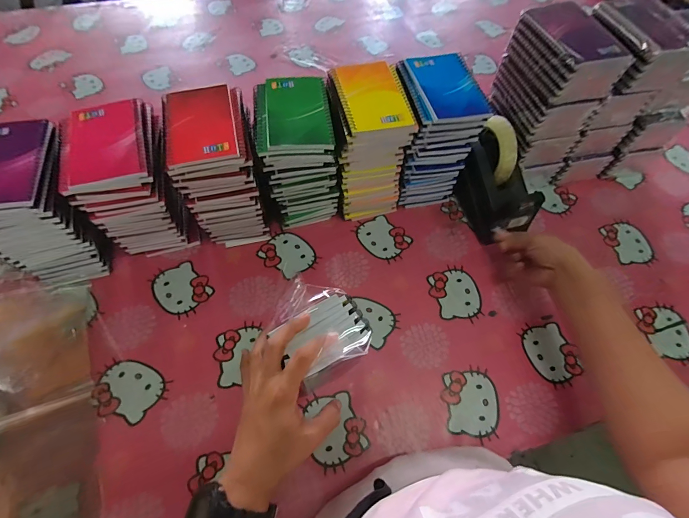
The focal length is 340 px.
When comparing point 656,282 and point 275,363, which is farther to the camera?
point 656,282

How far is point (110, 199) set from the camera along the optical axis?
0.408 m

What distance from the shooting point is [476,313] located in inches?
19.34

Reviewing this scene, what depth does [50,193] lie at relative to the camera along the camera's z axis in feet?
1.278

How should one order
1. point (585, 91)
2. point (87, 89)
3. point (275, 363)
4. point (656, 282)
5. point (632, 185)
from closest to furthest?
point (275, 363) < point (585, 91) < point (656, 282) < point (632, 185) < point (87, 89)

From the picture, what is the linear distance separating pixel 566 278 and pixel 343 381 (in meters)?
0.306

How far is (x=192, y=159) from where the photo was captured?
39.4 centimetres

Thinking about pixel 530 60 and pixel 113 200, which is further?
pixel 530 60

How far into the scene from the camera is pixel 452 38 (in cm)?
85.3

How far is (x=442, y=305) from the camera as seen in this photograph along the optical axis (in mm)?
498

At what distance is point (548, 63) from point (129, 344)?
669 millimetres

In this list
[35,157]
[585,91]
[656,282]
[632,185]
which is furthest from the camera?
[632,185]

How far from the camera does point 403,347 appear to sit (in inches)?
18.32

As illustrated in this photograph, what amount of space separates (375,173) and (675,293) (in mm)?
495

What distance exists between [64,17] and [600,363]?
4.276ft

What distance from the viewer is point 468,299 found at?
50.2 centimetres

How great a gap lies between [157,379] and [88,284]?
0.188 m

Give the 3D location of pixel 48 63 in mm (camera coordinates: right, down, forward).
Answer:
(-644, -424, 745)

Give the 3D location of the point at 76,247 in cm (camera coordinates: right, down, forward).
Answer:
(-35.3, -1.5, 44.4)

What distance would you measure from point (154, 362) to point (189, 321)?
0.217 ft

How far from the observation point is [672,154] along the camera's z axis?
2.214 feet

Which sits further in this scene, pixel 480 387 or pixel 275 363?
pixel 480 387

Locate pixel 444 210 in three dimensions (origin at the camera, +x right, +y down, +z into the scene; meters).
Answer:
(0.173, -0.083, 0.584)
